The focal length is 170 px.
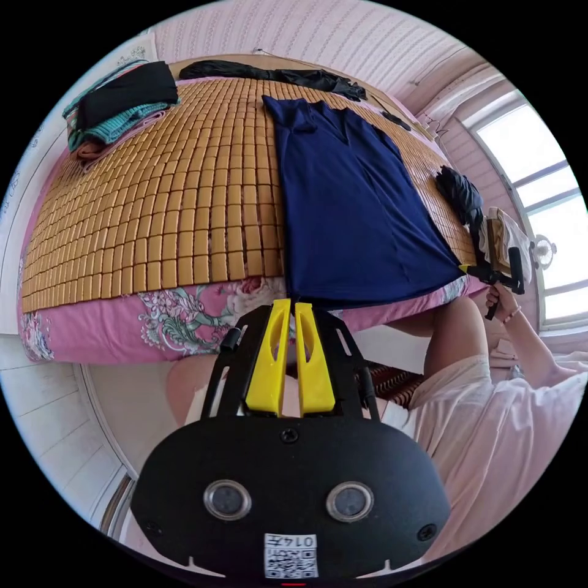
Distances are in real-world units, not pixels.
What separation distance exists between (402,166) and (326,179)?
0.34m

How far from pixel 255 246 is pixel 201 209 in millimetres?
109

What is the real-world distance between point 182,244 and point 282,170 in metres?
0.21

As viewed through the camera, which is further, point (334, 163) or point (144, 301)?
point (334, 163)

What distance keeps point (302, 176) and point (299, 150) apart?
0.08 meters

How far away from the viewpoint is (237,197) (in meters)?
0.24

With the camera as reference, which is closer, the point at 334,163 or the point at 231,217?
the point at 231,217

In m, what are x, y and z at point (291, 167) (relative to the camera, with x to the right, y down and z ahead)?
(-0.010, -0.251, 0.270)

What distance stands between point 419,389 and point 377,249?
34.8cm

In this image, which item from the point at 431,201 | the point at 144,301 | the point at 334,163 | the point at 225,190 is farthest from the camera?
the point at 431,201

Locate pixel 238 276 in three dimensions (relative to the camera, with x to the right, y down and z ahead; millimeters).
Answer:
(-79, -33, 227)

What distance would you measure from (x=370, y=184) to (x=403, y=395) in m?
0.50

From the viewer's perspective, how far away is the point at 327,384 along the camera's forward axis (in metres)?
0.07

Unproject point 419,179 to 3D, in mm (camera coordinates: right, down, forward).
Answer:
(459, -450, 448)

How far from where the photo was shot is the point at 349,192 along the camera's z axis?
0.960 ft

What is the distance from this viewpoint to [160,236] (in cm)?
19.6

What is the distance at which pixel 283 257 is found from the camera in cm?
25.0

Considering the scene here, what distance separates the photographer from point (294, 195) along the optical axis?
264mm

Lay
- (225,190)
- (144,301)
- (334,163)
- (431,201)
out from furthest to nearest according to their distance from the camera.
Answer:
(431,201)
(334,163)
(225,190)
(144,301)

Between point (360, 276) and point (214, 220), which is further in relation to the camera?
point (360, 276)

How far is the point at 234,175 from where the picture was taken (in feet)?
0.78

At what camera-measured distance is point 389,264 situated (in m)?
0.31

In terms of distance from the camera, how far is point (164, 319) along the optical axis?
0.20 meters
